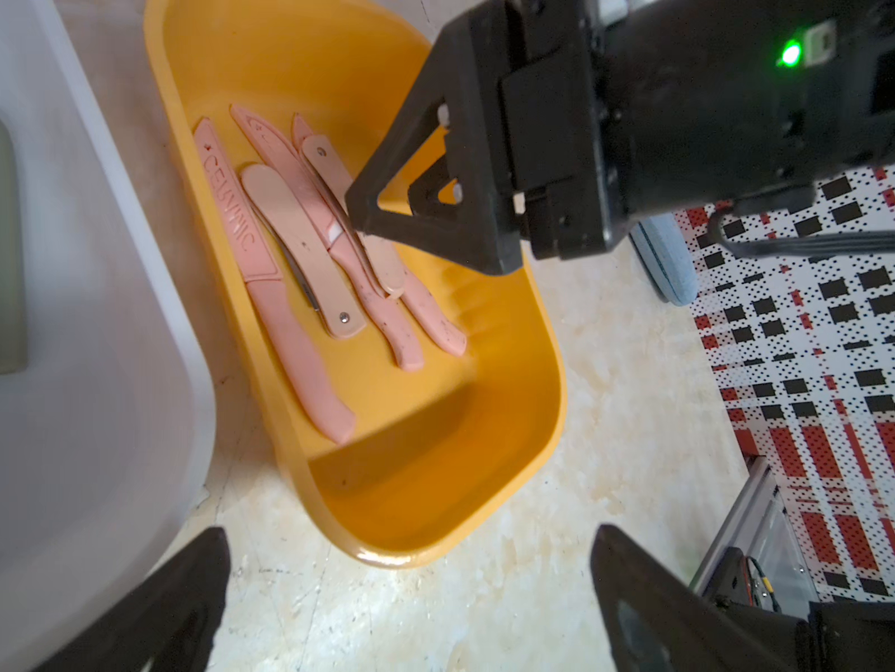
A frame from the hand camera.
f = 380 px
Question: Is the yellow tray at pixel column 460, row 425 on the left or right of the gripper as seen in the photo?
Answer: right

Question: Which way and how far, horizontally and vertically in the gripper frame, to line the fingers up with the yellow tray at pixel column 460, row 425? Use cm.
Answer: right: 3.5, down: 7.1

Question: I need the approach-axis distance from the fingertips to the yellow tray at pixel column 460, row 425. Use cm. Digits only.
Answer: 12.8

